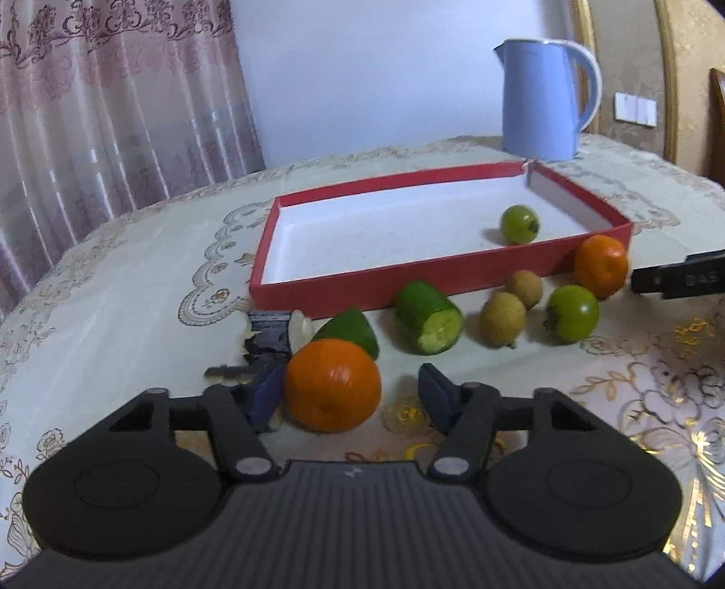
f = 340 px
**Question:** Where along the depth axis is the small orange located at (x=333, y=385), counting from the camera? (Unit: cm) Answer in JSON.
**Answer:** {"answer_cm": 12.8}

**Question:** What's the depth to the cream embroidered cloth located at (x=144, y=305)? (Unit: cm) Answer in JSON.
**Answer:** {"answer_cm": 27.4}

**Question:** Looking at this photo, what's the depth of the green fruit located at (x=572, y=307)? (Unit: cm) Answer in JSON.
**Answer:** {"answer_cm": 15.8}

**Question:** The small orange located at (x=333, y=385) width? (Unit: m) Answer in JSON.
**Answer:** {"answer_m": 0.041}

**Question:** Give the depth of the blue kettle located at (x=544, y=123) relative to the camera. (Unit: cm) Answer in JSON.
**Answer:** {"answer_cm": 46.8}

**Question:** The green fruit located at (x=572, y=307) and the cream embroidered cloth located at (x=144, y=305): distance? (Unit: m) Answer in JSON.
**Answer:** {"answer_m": 0.337}

